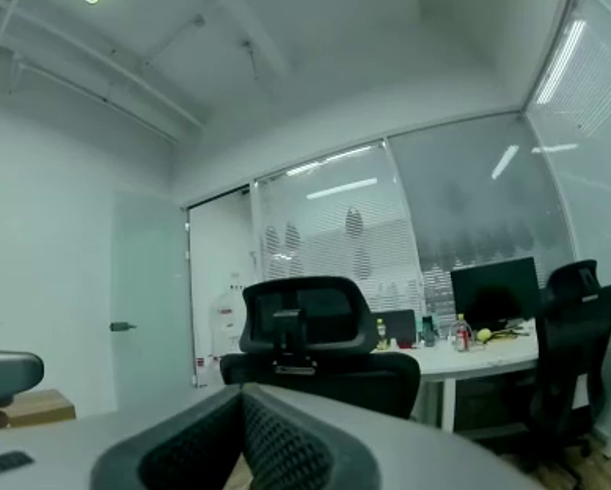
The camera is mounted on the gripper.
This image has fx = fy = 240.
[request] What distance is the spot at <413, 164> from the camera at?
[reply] 192.2 cm.
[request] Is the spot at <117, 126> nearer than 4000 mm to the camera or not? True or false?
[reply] True.
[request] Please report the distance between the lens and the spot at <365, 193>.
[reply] 202.2 cm.
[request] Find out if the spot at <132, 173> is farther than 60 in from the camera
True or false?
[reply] True.
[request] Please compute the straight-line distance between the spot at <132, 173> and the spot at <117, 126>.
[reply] 62.7 cm.
